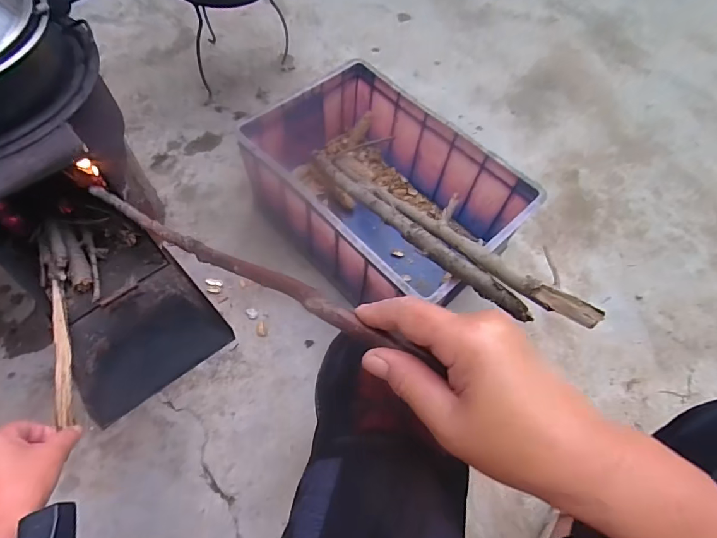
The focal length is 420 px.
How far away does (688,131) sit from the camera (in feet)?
4.128

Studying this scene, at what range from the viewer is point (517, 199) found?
82.5 cm

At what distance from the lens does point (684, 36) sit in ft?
4.911

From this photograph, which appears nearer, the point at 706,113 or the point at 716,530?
the point at 716,530

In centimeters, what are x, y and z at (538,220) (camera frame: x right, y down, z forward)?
(44.0, -11.9, 102.1)

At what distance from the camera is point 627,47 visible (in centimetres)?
136.0

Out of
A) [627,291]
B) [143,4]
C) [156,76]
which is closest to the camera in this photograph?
[627,291]

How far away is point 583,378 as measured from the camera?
840 mm

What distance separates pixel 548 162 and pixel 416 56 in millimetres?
561

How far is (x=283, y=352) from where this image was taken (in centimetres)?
80.8

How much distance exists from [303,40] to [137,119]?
589 mm

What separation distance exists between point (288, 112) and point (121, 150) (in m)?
0.324

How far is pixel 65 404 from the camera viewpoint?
1.537 ft

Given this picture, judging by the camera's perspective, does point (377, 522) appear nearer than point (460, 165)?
Yes

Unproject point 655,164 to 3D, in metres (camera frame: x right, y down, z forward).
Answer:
(0.789, -0.278, 1.112)

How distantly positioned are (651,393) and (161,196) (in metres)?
1.133

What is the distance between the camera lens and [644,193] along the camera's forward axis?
1066 millimetres

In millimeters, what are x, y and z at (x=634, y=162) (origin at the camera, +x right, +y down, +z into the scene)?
(730, -281, 1107)

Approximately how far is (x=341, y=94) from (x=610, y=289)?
74.4cm

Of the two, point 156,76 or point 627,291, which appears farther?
point 156,76

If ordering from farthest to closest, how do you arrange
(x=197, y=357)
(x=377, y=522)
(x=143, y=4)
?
(x=143, y=4) > (x=197, y=357) > (x=377, y=522)

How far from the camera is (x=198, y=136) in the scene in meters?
1.091

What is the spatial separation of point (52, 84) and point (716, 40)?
1959mm
